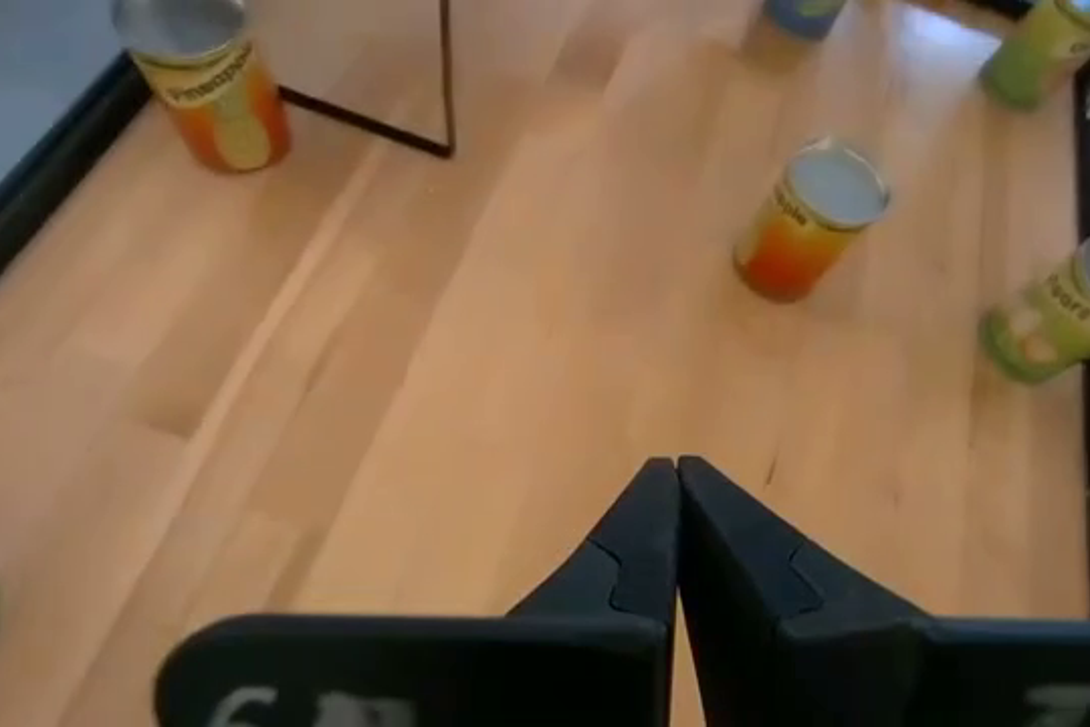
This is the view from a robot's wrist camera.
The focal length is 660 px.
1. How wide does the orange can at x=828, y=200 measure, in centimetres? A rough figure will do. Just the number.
6
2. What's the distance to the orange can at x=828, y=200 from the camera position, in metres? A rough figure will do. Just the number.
0.39
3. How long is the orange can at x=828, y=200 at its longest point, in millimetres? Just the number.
110
